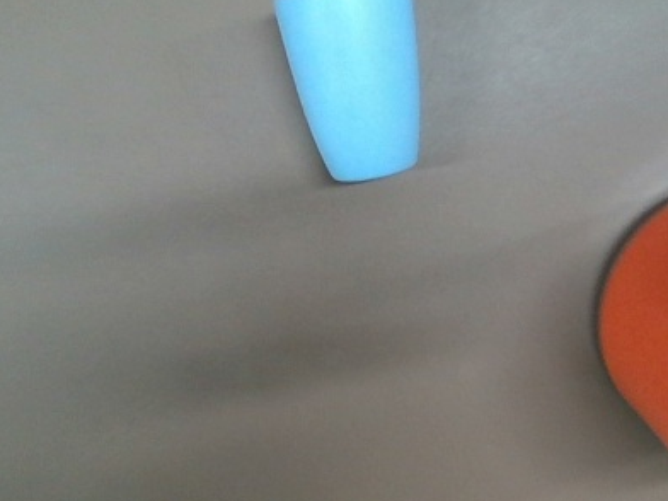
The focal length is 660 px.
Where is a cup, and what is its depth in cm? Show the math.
Position in the image: (346, 28)
Edge pixels: (296, 90), (417, 68)
Apparent size = sqrt((417 - 296)^2 + (90 - 68)^2) = 123 px
Actual size ≈ 6.9 cm
Distance = focal length * actual size / apparent size = 660 * 6.9 / 123 = 37.0 cm
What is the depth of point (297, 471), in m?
0.475
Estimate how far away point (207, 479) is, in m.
0.477
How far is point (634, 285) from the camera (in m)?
0.392
